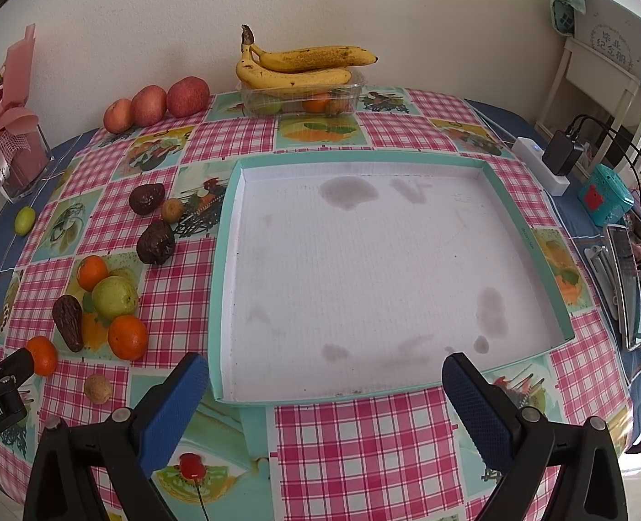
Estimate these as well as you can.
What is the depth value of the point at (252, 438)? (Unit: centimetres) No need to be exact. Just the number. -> 16
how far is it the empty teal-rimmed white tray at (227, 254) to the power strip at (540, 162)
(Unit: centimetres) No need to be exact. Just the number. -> 46
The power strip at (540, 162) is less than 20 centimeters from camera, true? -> no
